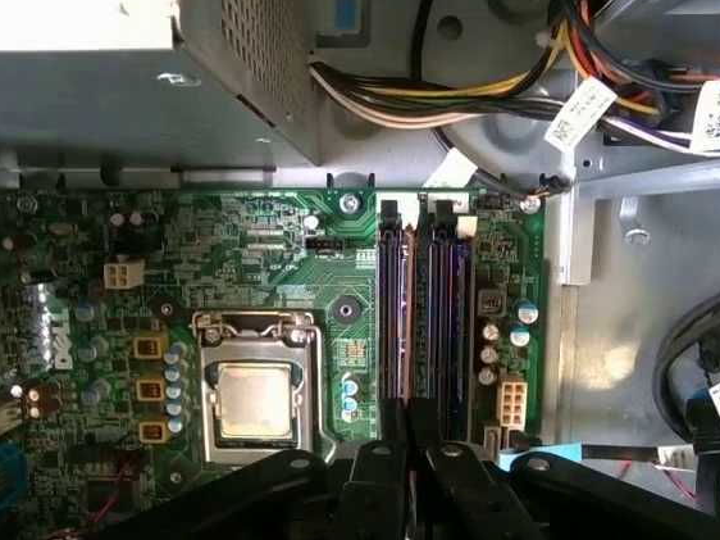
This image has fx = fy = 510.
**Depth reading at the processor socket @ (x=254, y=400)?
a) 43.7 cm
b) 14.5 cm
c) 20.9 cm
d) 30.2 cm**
c

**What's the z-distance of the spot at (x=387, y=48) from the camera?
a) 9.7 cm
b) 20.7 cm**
b

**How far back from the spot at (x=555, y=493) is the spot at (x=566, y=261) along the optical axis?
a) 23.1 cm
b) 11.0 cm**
b

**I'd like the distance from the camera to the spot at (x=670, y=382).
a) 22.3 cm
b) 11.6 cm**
a

